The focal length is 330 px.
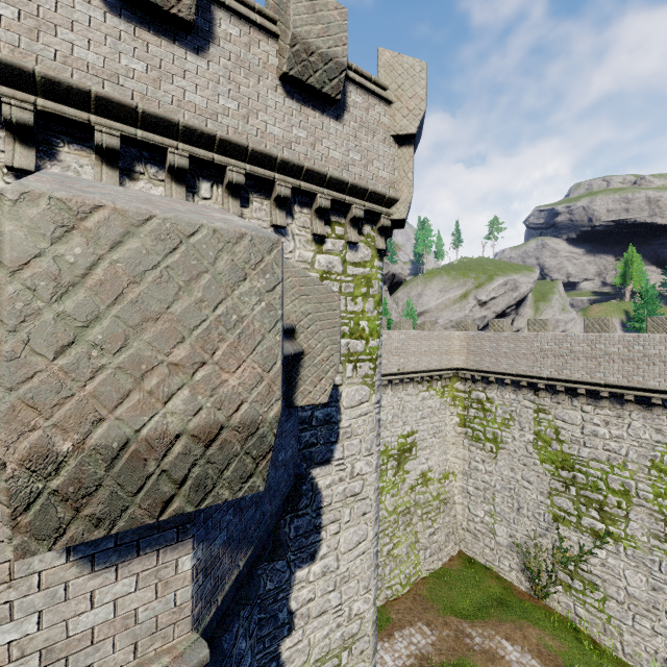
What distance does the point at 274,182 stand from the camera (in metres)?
6.82

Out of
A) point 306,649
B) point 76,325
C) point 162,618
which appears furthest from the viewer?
point 306,649

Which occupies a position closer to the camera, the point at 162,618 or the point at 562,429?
the point at 162,618

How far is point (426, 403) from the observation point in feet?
75.4

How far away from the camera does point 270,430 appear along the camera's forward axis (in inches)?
87.5

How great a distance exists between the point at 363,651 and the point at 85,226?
11561 mm

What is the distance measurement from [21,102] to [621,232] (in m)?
102

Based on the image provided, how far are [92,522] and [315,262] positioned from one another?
6.54 meters

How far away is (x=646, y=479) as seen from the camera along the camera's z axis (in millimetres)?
16203

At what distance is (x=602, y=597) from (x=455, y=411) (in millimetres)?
11923

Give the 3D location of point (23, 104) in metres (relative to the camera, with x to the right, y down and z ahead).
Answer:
(-4.19, -3.09, 4.50)

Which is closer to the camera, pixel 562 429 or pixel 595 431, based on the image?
pixel 595 431

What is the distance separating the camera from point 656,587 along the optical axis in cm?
1591

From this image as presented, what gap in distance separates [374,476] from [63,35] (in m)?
10.3

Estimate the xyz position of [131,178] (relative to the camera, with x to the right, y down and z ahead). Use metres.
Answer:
(-3.35, -2.57, 5.55)

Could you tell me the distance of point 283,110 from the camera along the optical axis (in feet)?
22.1

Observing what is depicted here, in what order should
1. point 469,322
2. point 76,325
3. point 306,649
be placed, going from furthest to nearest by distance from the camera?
point 469,322 → point 306,649 → point 76,325

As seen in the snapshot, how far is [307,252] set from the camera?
24.8 ft

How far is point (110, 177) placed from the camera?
527cm

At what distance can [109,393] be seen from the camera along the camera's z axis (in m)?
1.65

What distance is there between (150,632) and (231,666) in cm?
301

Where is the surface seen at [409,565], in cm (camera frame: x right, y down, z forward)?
(470, 1442, 2073)

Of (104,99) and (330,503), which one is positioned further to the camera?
(330,503)
